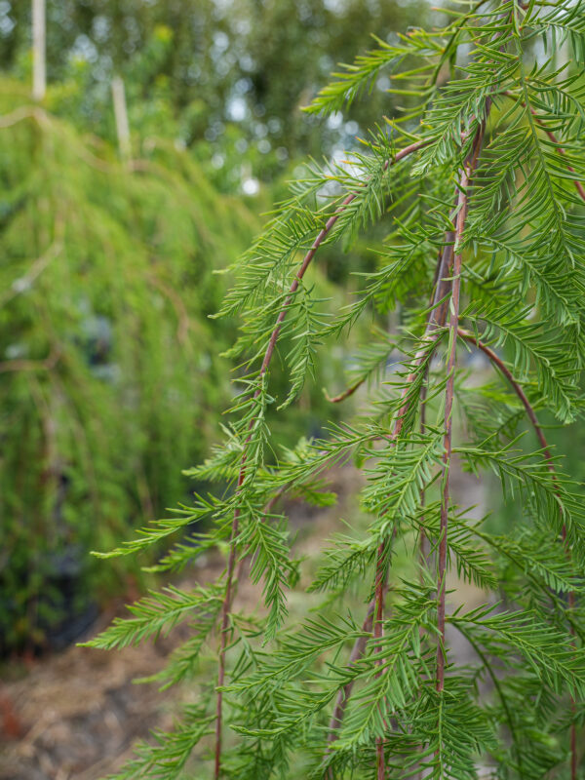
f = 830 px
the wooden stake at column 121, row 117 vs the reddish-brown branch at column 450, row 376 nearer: The reddish-brown branch
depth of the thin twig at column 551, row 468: 56.0 cm
